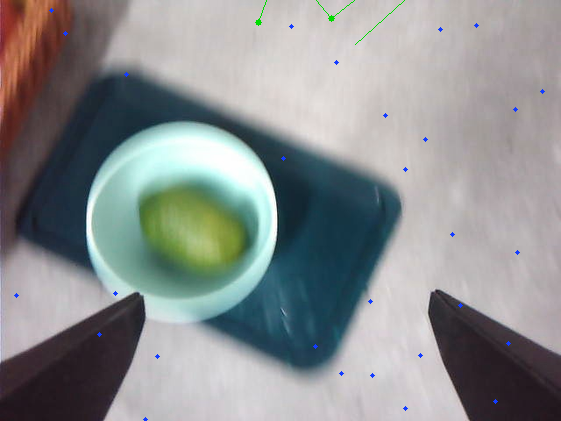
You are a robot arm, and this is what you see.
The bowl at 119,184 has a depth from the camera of 25 cm.
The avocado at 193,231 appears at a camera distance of 25 cm.
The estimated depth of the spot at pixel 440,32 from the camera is 33 cm.
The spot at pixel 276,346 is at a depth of 29 cm.
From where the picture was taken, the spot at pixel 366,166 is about 31 cm away.
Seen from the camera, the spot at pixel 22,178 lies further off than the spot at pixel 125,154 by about 6 cm.
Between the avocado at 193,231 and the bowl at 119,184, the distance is 5 cm.
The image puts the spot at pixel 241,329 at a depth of 30 cm.
